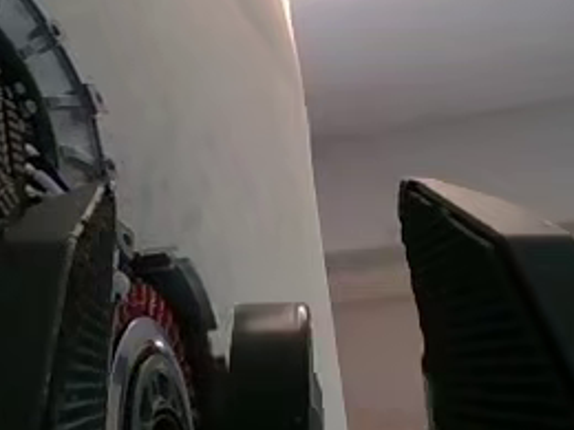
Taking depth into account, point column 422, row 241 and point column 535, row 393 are 3.3 centimetres apart.
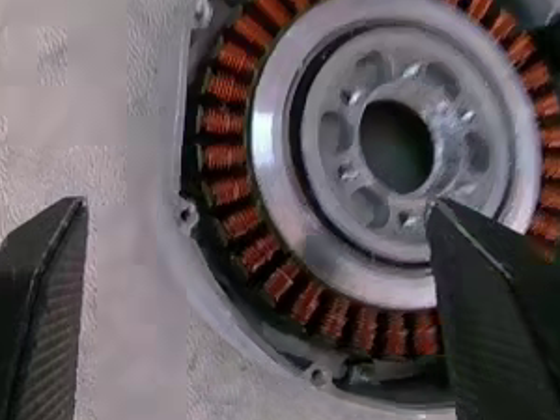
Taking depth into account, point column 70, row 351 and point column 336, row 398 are 6.7 centimetres apart.
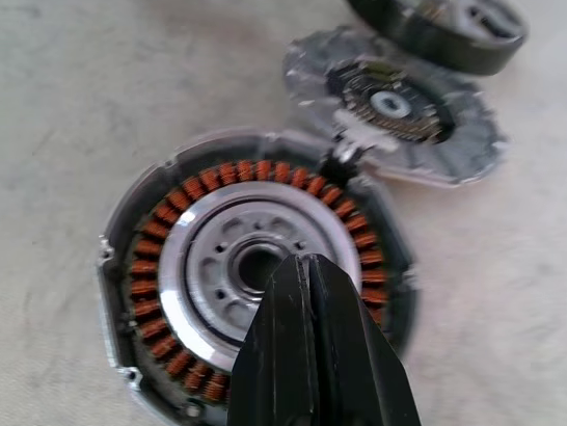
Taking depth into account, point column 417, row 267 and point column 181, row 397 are 9.5 centimetres apart.
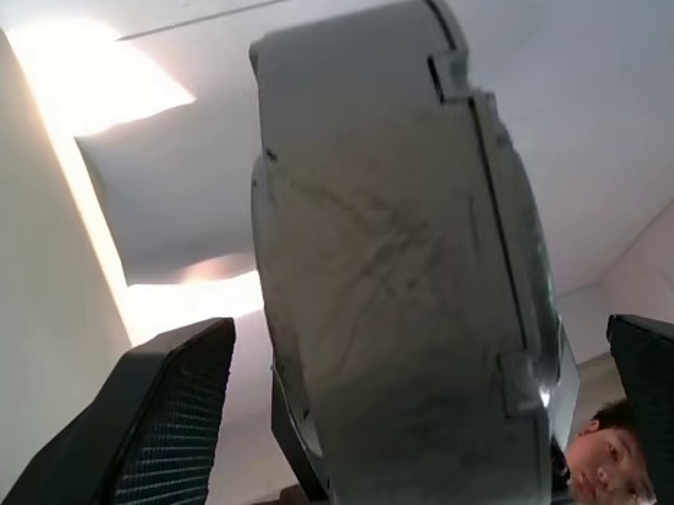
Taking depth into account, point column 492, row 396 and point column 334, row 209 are 3.5 centimetres apart.
